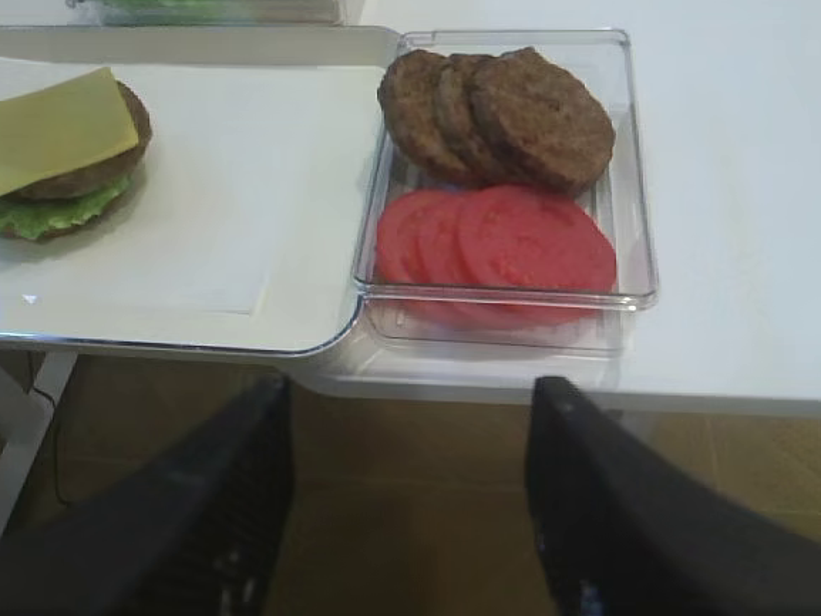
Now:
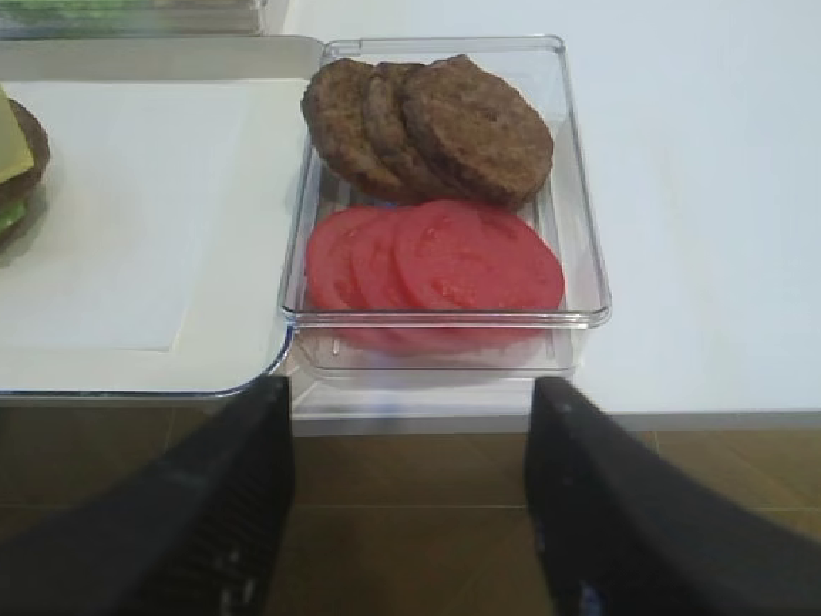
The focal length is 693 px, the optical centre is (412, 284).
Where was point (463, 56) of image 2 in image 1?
[530, 48]
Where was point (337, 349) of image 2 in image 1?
[402, 319]
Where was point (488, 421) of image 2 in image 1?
hidden
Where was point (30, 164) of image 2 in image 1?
[135, 141]
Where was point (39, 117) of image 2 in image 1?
[142, 98]
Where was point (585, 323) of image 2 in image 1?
[634, 306]
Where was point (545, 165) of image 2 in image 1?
[605, 155]
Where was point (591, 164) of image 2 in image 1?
[651, 155]
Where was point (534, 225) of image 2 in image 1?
[591, 212]
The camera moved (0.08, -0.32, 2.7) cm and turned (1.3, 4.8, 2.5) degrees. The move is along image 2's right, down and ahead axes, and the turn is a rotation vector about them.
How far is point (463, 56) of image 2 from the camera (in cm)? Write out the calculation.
Match in image 1: (530, 48)
Lens distortion: small
With the camera's turn undone = (530, 48) rotated by (-1.3, -4.8, -2.5) degrees = (460, 64)
Parallax in y = 64 - 56 = 8 px, too small to triangulate
Depth ≈ 37.7 cm
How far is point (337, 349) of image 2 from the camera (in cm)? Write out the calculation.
Match in image 1: (402, 319)
Lens distortion: small
With the camera's turn undone = (402, 319) rotated by (-1.3, -4.8, -2.5) degrees = (346, 337)
Parallax in y = 337 - 349 = -12 px
Pixels from centre = 337 - 284 = 53 px
Depth = (focal length · move down - pixels from centre · move ahead) / parallax = (693 · (-0.32) - 53 · 2.7) / (-12) = (-221.76 - 143.1) / (-12) = -364.86 / (-12) = 30.4 cm
